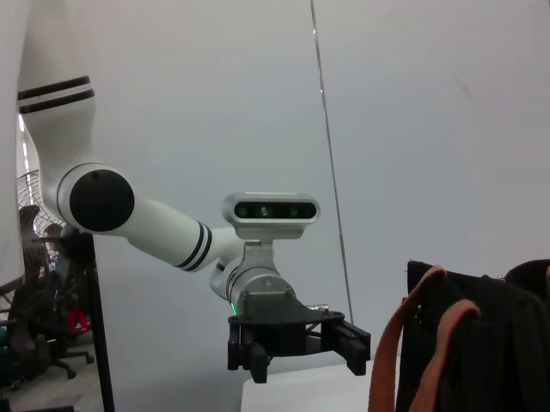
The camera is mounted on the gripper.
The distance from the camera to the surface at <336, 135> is 93 cm.
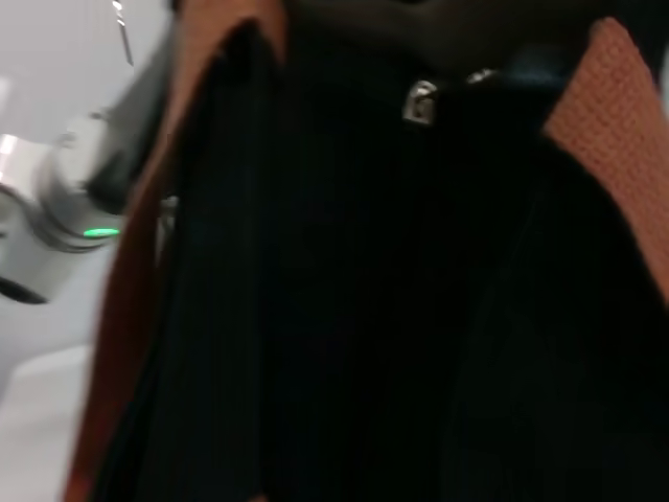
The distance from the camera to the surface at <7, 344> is 73 cm.
